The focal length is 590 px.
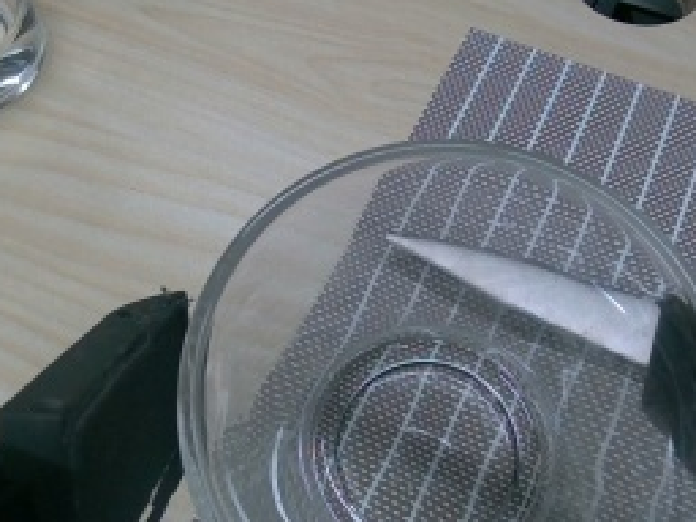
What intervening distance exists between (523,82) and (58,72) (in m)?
0.169

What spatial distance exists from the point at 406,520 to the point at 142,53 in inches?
7.36

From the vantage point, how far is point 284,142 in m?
0.202

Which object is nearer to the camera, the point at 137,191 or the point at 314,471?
the point at 314,471

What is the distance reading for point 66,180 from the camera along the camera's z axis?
0.202m

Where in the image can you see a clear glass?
(449, 406)

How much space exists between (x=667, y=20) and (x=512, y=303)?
0.517 ft

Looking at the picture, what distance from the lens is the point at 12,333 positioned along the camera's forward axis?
17.9cm

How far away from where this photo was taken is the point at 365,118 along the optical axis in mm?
204

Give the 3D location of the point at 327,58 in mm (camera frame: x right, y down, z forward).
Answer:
(-7, -73, 217)

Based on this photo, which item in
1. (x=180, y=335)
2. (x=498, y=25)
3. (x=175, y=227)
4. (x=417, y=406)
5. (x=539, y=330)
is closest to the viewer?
(x=180, y=335)

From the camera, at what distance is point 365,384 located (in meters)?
0.158

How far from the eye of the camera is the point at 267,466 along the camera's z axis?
12.7 cm

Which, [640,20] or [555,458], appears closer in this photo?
[555,458]

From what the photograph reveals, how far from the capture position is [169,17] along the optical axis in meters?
0.232

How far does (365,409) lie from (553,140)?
0.355 ft

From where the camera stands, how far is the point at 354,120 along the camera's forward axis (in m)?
0.204

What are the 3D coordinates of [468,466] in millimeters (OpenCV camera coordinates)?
(31, 53, 148)
